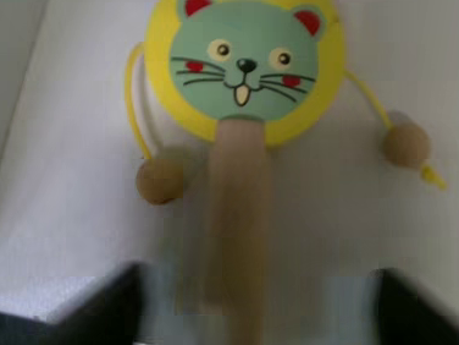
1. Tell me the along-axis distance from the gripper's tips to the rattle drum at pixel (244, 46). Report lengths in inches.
1.4
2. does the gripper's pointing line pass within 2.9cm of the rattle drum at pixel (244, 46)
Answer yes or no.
No
